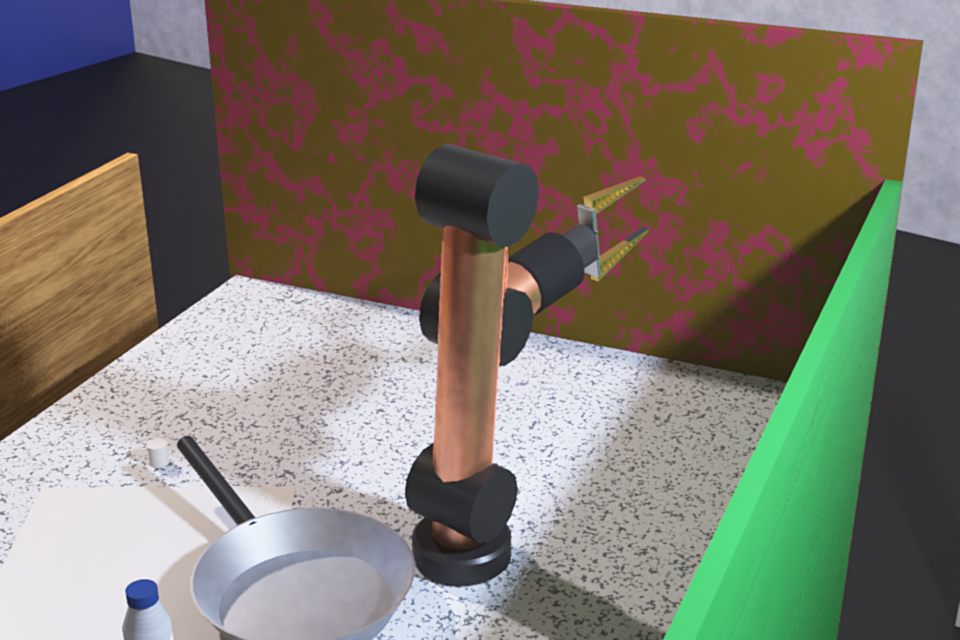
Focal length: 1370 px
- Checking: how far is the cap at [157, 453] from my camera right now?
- About 5.7 ft
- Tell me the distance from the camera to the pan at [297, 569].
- About 5.1 ft
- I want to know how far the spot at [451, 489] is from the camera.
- About 4.9 ft
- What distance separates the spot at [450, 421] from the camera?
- About 4.8 ft
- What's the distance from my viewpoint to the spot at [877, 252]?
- About 5.4 ft
